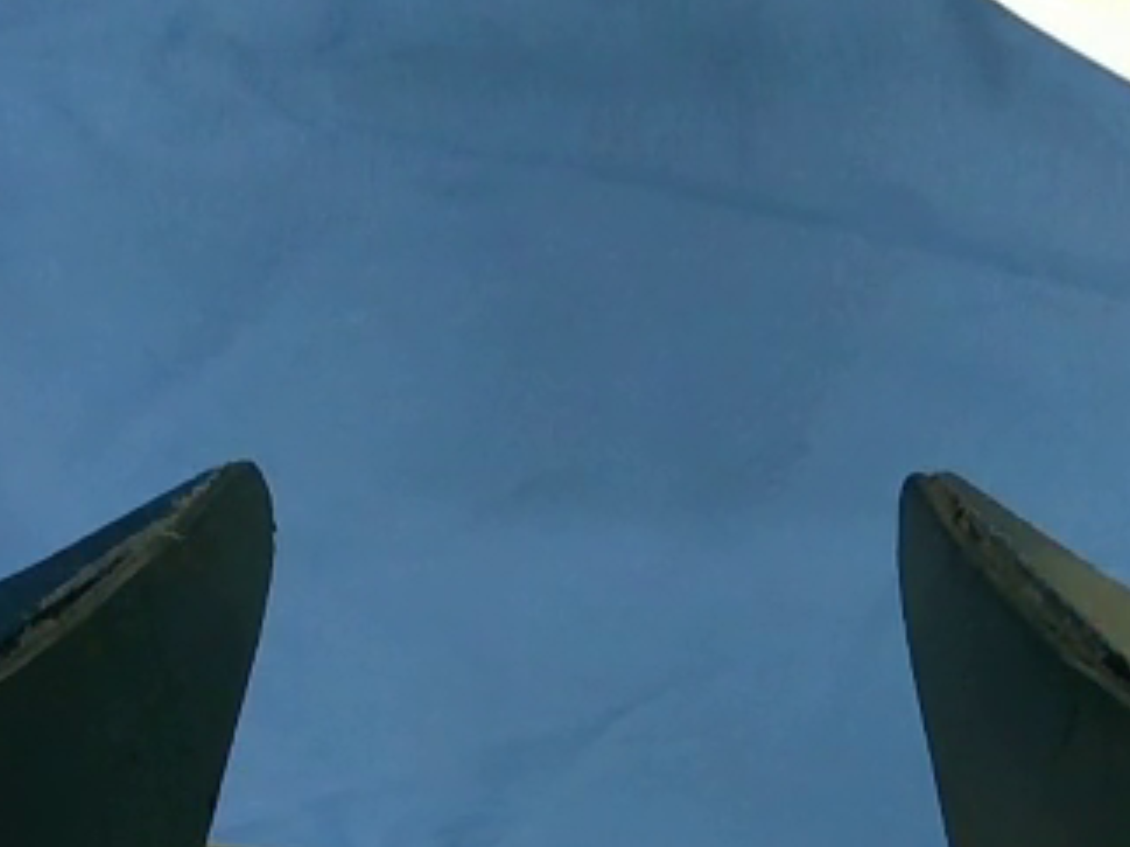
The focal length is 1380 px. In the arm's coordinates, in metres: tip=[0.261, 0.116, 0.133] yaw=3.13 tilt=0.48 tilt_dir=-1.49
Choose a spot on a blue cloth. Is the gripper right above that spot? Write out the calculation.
Blue cloth: at (278, 82)
Where the gripper would land: (647, 186)
Offset right in the picture: about -0.068 m
Offset up in the picture: about 0.019 m
Picture right, in the arm's axes = (cos(yaw), sin(yaw)) = (cos(3.13), sin(3.13)) = (-1.000, 0.012)
Picture up, in the arm's axes = (-sin(yaw), cos(yaw)) = (-0.012, -1.000)
Move = offset right * picture right + offset up * picture up = -0.068 * (-1.000, 0.012) + 0.019 * (-0.012, -1.000) = (0.068, -0.020) m
Target = tip + move = (0.261, 0.116) + (0.068, -0.020) = (0.329, 0.096) m
Length of the move = sqrt(0.068^2 + (-0.020)^2) = 0.071 m
Lined up (within 0.02 m)? 0.071 >= 0.02, so no
